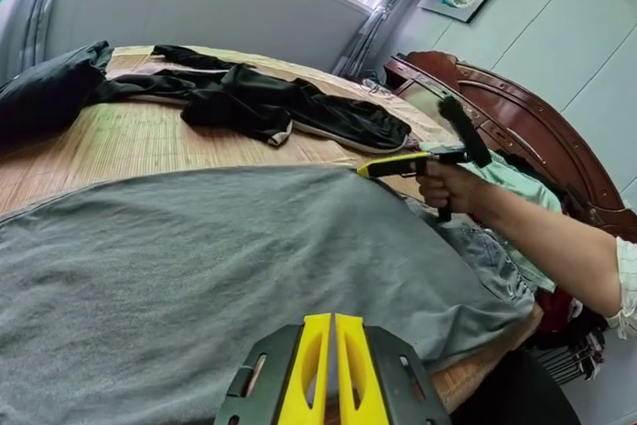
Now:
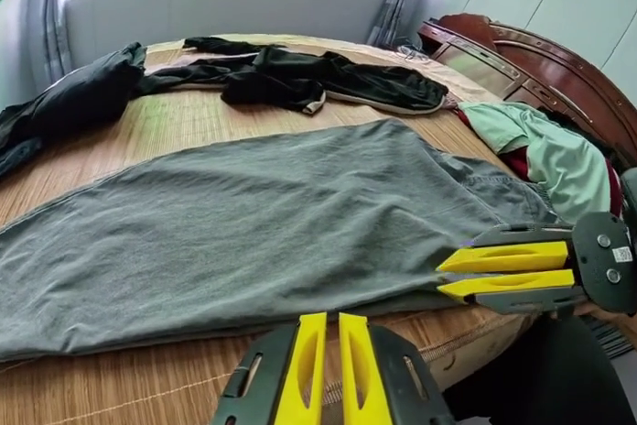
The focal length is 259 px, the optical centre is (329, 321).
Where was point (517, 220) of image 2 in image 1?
[478, 273]
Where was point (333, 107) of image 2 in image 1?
[299, 140]
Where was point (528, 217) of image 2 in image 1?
[488, 270]
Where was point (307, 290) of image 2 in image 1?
hidden
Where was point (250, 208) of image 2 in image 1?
[206, 261]
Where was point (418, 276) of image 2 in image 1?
hidden
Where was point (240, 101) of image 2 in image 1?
[201, 122]
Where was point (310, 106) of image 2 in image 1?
[276, 137]
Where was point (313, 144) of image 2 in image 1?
[279, 182]
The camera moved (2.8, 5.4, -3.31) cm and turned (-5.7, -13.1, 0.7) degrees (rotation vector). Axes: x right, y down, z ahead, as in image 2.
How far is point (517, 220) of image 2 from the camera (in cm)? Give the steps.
Same point in image 1: (478, 273)
Lens distortion: too large to triangulate
Estimated depth ~ 41.9 cm
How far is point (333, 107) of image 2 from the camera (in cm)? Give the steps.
Same point in image 1: (299, 140)
Lens distortion: too large to triangulate
Estimated depth ~ 48.5 cm
